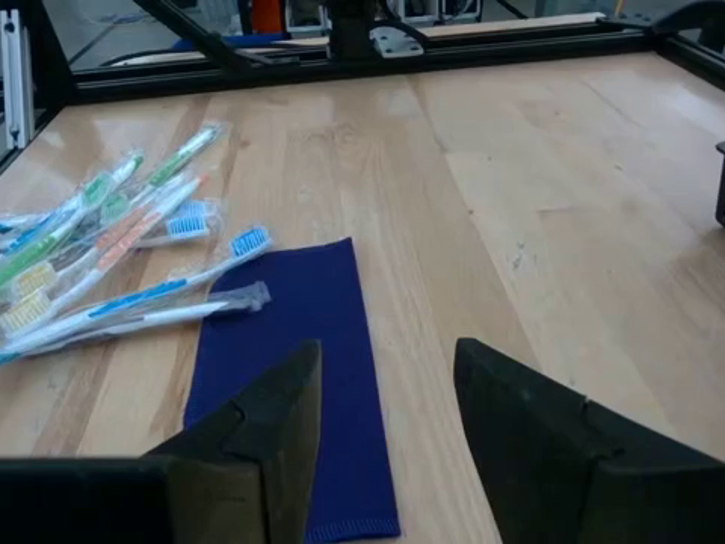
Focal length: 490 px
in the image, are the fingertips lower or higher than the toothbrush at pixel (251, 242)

Lower

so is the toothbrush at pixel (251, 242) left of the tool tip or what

Yes

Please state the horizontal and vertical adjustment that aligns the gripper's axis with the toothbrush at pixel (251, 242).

7.0 cm to the left and 4.1 cm down

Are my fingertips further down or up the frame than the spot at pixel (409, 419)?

Up

